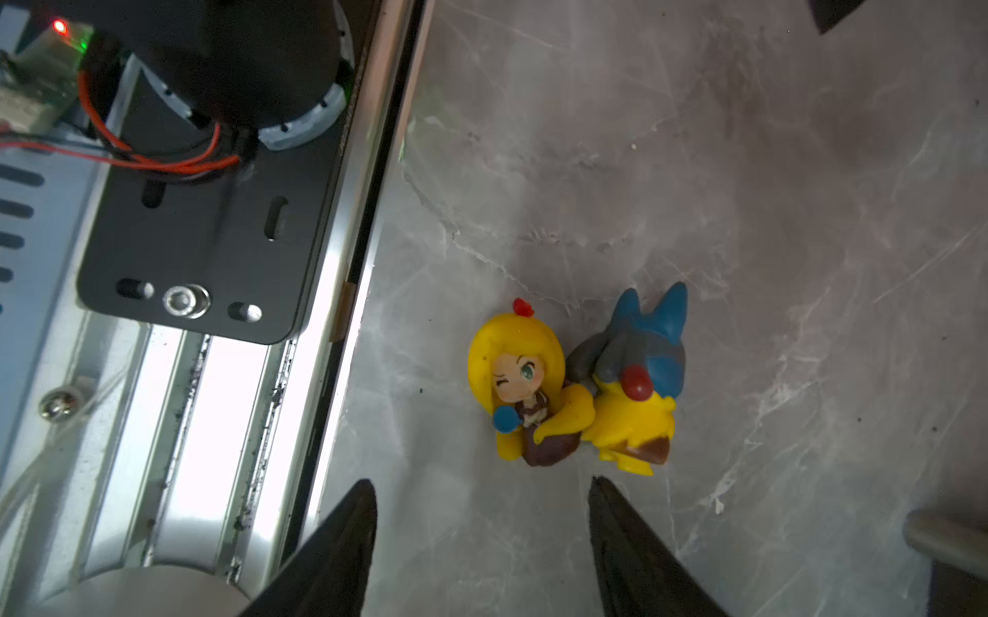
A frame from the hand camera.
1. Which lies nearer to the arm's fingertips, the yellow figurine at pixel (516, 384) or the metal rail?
yellow figurine
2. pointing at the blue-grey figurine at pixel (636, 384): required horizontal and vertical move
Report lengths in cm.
right by 5.3 and up by 1.0
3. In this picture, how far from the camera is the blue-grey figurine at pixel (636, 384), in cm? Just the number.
11.7
